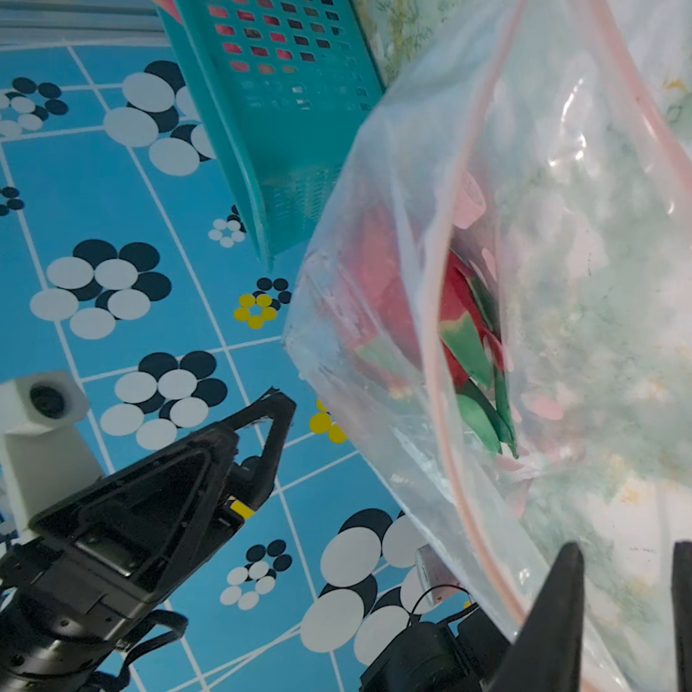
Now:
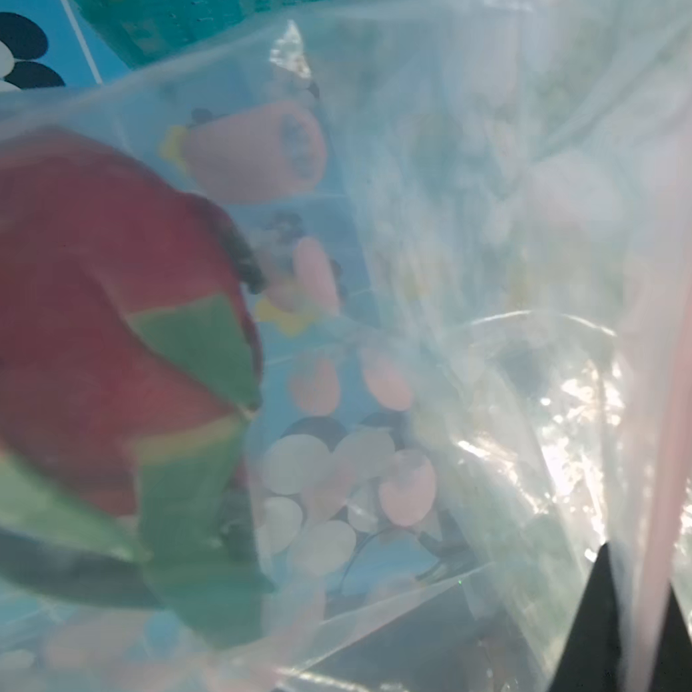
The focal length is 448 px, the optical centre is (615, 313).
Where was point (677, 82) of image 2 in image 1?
[529, 196]
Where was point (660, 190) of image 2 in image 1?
[535, 238]
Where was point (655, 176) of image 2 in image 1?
[532, 233]
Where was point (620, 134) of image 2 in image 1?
[517, 220]
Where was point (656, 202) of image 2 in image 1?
[535, 244]
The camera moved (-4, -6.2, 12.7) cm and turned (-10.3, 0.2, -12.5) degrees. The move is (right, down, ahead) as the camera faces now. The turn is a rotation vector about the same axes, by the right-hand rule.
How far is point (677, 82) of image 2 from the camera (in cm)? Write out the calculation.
Match in image 1: (529, 196)
Lens distortion: small, but non-square pixels can throw off triangulation
Depth by eye ~ 9.1 cm
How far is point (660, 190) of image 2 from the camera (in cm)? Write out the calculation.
Match in image 1: (535, 238)
Lens distortion: small, but non-square pixels can throw off triangulation
Depth by eye ~ 10.1 cm
